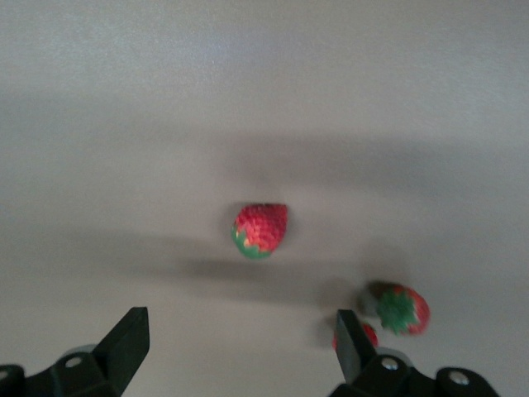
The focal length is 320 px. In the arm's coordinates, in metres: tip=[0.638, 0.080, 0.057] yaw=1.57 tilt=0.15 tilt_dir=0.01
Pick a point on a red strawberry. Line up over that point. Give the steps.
Red strawberry: pixel (259, 227)
Where the gripper would land: (249, 264)
Gap right in the picture ≈ 0.008 m
Gap up in the picture ≈ 0.036 m
Picture right, in the arm's axes = (cos(yaw), sin(yaw)) = (cos(1.57), sin(1.57)) = (0.001, 1.000)
Picture up, in the arm's axes = (-sin(yaw), cos(yaw)) = (-1.000, 0.001)
Move = gap right × picture right + gap up × picture up = 0.008 × (0.001, 1.000) + 0.036 × (-1.000, 0.001) = (-0.036, 0.008) m
Target = tip + move = (0.638, 0.080) + (-0.036, 0.008) = (0.602, 0.088) m
Length of the move = √((-0.036)² + 0.008²) = 0.037 m
Lined up to begin with (within 0.02 m)? 0.037 ≥ 0.02, so no
